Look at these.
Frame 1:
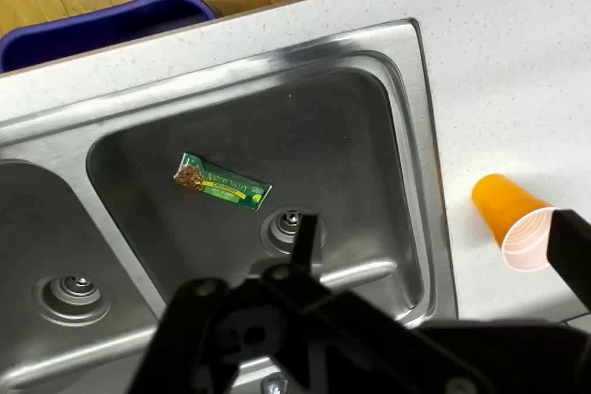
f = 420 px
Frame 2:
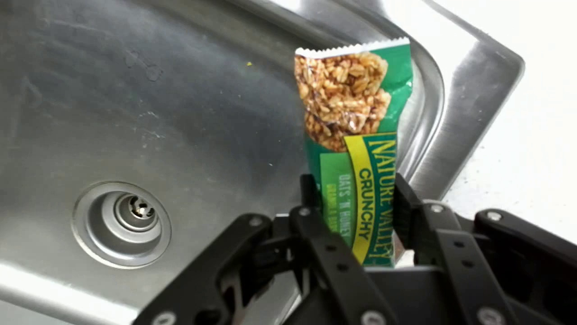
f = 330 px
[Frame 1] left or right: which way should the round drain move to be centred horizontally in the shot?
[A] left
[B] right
[B] right
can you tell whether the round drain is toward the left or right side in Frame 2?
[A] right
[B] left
[B] left
